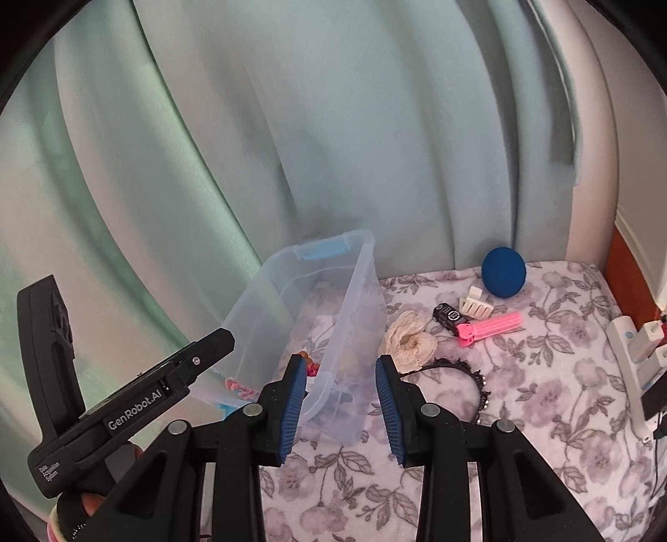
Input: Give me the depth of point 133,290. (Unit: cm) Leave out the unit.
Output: 30.3
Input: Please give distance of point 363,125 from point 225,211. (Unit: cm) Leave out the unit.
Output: 28.3
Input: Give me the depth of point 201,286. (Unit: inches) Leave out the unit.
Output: 16.1
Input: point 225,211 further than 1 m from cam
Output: No
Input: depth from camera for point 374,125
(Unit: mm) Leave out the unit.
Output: 298
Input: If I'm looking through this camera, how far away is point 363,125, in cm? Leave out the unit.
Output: 29.8
